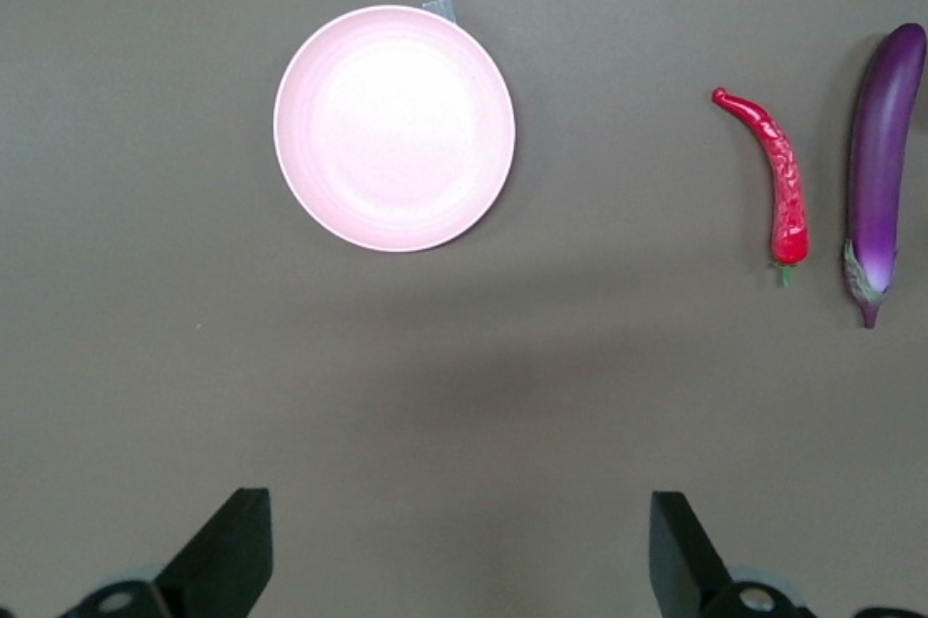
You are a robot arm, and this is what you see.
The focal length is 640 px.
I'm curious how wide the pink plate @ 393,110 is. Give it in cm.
I'd say 19.6 cm.
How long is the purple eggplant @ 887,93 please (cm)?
22.8 cm or so.
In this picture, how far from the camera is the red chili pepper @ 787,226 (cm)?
Roughly 53.7 cm.
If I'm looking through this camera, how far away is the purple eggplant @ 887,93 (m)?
0.503 m or so.
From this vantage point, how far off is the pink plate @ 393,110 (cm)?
Depth: 53.3 cm.
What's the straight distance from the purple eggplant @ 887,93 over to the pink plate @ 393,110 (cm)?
About 39.6 cm, straight-line.
